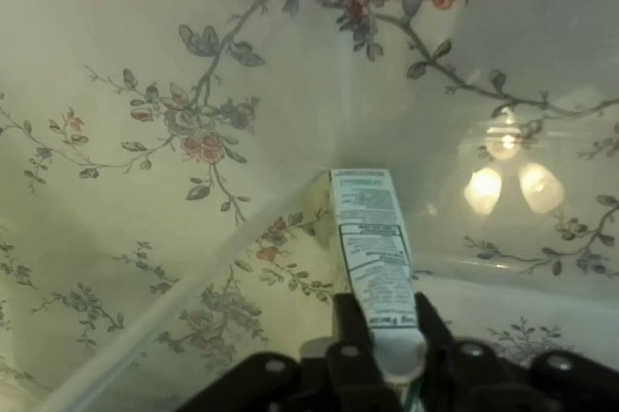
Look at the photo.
the slim white box measured width ... 1.9 cm
the slim white box distance from lens ... 16.0 cm
